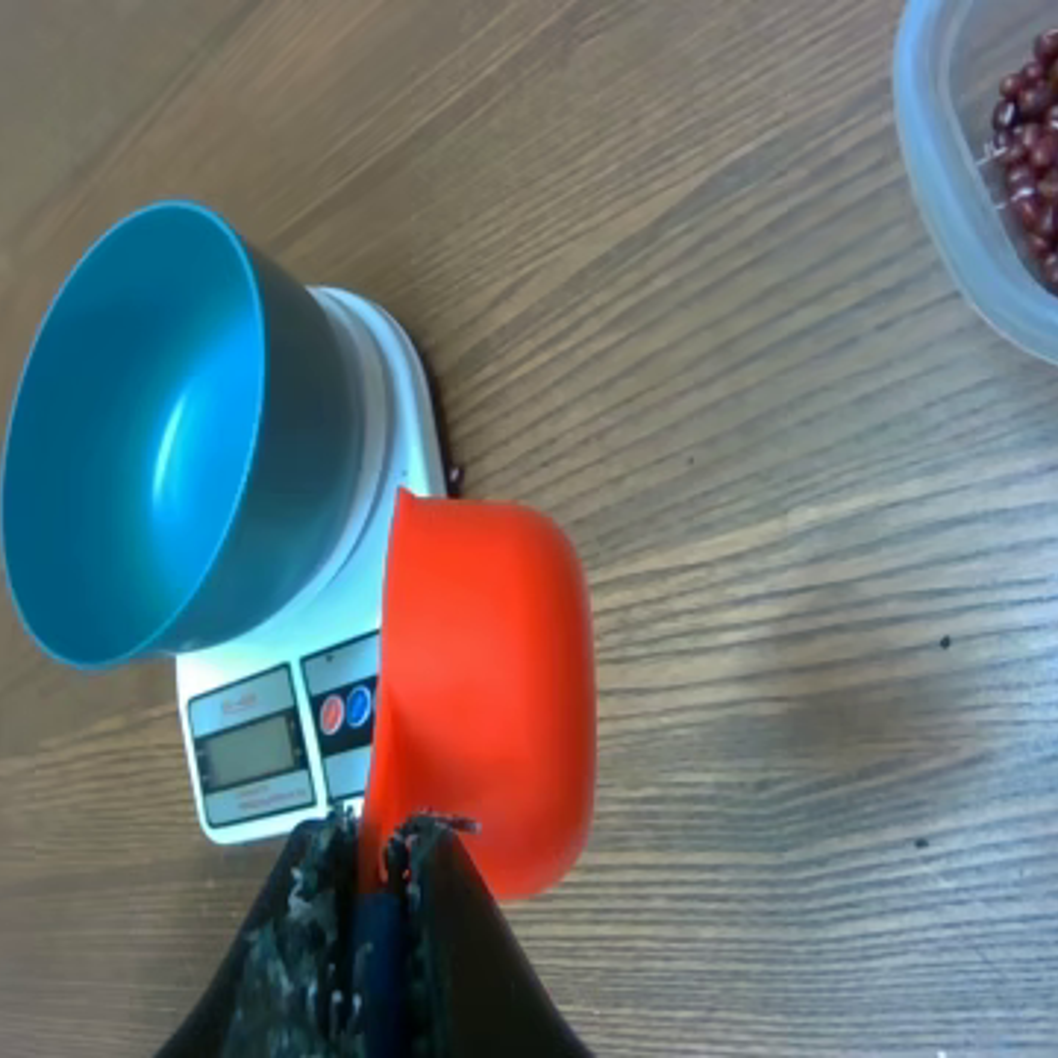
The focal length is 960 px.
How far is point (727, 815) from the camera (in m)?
0.28
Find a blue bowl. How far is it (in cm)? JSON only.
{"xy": [180, 468], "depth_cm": 41.3}
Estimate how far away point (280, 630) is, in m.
0.38
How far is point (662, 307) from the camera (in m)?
0.32
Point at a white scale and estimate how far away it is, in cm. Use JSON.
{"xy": [277, 692], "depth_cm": 37.9}
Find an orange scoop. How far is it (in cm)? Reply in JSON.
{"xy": [486, 665], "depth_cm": 12.2}
